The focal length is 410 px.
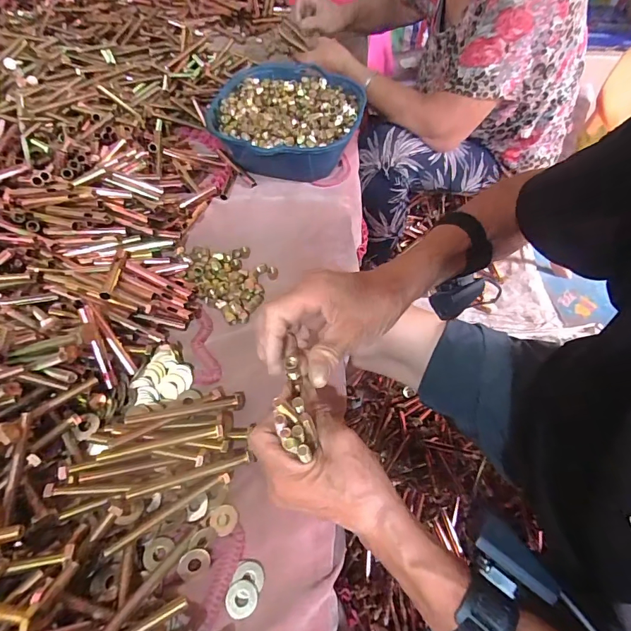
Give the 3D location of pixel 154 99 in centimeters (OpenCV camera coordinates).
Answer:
(-27.3, -36.9, 70.2)

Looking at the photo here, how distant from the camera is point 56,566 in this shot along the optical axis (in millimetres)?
314

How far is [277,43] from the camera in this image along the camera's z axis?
2.899ft

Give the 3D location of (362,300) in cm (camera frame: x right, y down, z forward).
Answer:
(4.0, -1.3, 33.8)

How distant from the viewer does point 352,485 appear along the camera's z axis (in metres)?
0.320

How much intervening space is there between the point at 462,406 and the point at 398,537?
1.007 feet

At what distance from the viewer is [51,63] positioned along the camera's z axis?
0.752 meters

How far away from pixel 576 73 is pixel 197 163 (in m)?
0.670

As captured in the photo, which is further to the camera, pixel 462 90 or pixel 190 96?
pixel 190 96

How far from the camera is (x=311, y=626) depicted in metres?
0.332

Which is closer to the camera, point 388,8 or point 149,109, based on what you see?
point 149,109

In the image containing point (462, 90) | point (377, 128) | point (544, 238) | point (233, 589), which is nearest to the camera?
point (233, 589)

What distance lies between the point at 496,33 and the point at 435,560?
674 millimetres

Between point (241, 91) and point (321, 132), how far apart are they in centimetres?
15.8

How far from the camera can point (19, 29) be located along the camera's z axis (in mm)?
817

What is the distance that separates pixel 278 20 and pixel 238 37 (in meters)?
0.106

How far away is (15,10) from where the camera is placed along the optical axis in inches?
34.94

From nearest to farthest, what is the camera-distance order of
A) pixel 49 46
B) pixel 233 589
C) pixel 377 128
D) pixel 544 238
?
1. pixel 233 589
2. pixel 544 238
3. pixel 377 128
4. pixel 49 46

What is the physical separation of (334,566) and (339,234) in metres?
0.384

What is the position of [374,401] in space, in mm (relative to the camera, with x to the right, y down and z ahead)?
(124, 175, 846)

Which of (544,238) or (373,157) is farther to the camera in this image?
(373,157)

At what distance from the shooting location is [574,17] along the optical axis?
23.05 inches

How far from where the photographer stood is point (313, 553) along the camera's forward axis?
0.358 metres
